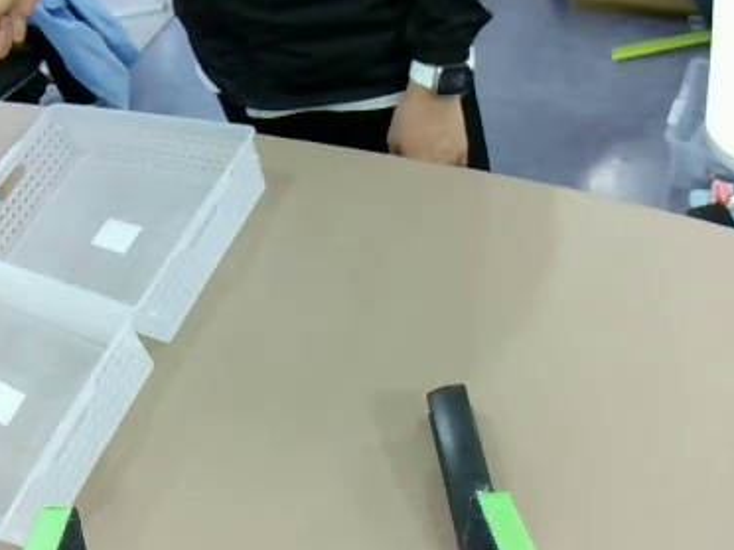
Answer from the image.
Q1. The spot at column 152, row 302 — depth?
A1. approx. 56.9 cm

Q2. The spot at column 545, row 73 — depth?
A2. approx. 205.8 cm

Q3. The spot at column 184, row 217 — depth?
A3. approx. 70.0 cm

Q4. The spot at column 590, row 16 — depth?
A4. approx. 218.1 cm

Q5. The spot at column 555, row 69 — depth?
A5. approx. 206.1 cm

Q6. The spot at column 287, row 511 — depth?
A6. approx. 50.6 cm

